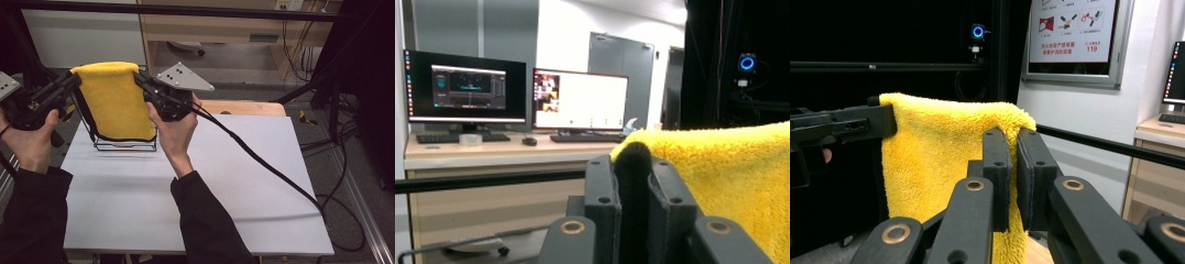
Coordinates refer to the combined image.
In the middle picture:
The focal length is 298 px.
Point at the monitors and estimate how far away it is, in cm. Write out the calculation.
Pixel: (507, 95)
Edge pixels: (466, 122), (469, 56)
Apparent size = √((469 − 466)² + (122 − 56)²) = 66 px
Actual size ≈ 34.6 cm
Depth = focal length × actual size / apparent size = 298 × 34.6 / 66 = 156.2 cm
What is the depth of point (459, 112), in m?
1.594
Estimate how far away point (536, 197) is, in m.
1.528
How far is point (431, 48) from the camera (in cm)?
163.6
